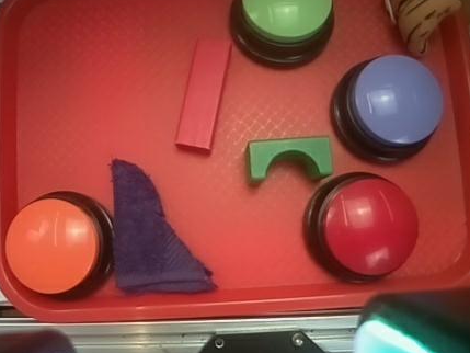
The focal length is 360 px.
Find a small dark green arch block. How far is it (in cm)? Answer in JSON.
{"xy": [293, 155], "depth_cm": 27.8}
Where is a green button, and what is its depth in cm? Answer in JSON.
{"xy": [286, 4], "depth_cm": 27.6}
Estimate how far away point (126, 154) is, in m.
0.296
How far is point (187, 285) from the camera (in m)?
0.282
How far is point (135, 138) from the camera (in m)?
0.297
